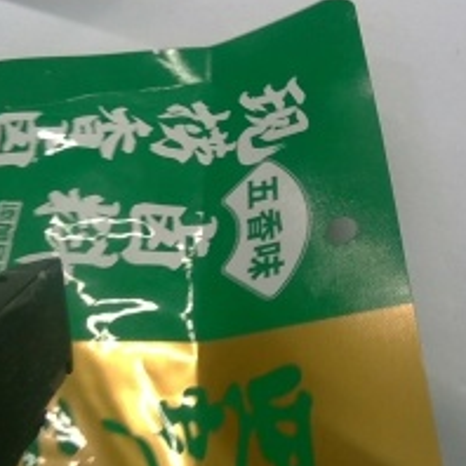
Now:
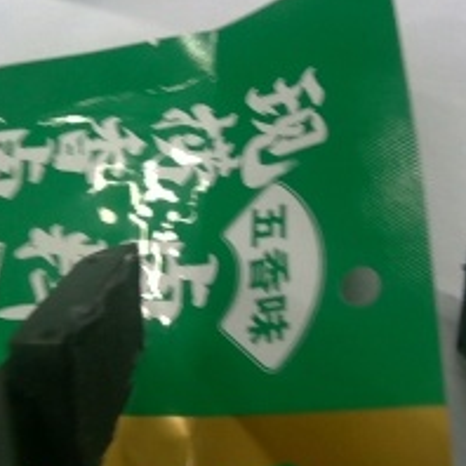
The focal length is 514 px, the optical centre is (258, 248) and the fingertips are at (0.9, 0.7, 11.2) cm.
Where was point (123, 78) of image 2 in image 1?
[129, 77]
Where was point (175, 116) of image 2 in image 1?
[177, 109]
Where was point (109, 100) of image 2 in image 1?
[116, 93]
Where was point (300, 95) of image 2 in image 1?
[285, 96]
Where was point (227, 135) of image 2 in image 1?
[222, 126]
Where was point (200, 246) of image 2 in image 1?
[203, 210]
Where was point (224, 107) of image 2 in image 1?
[220, 105]
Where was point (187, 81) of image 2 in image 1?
[186, 83]
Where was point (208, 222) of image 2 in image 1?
[208, 191]
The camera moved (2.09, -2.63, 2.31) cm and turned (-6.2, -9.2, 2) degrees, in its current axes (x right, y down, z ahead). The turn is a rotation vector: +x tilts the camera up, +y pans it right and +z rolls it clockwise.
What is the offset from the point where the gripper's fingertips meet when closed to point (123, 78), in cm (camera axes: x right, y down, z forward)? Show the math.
Match in image 1: (129, 77)
Lens distortion: small
Corrected for the turn = (129, 77) rotated by (6.2, 9.2, -2) degrees = (204, 22)
Parallax in x = 204 − 123 = 81 px
Pixels from centre = 204 − 258 = -54 px
Depth = (focal length × move right − pixels from centre × move ahead) / parallax = (514 × 2.09 − (-54) × 2.31) / 81 = (1074.26 − (-124.74)) / 81 = 1199 / 81 = 14.8 cm
Right of the camera = (x − centre x) × depth / focal length = (123 − 258) × 14.8 / 514 = -3.9 cm
Down from the camera = (y − centre y) × depth / focal length = (78 − 248) × 14.8 / 514 = -4.9 cm
Offset = (right, down, depth) − fingertips = (-3.9, -4.9, 14.8) − (0.9, 0.7, 11.2) = (-4.8, -5.6, 3.6) cm
Between the fingers? no
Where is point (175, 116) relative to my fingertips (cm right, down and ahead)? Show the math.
Match in image 1: (177, 109)
Lens distortion: small
Corrected for the turn = (177, 109) rotated by (6.2, 9.2, -2) degrees = (253, 51)
Parallax in x = 253 − 175 = 78 px
Pixels from centre = 253 − 258 = -5 px
Depth = (focal length × move right − pixels from centre × move ahead) / parallax = (514 × 2.09 − (-5) × 2.31) / 78 = (1074.26 − (-11.55)) / 78 = 1085.81 / 78 = 13.9 cm
Right of the camera = (x − centre x) × depth / focal length = (175 − 258) × 13.9 / 514 = -2.2 cm
Down from the camera = (y − centre y) × depth / focal length = (116 − 248) × 13.9 / 514 = -3.6 cm
Offset = (right, down, depth) − fingertips = (-2.2, -3.6, 13.9) − (0.9, 0.7, 11.2) = (-3.1, -4.3, 2.7) cm
Between the fingers? no
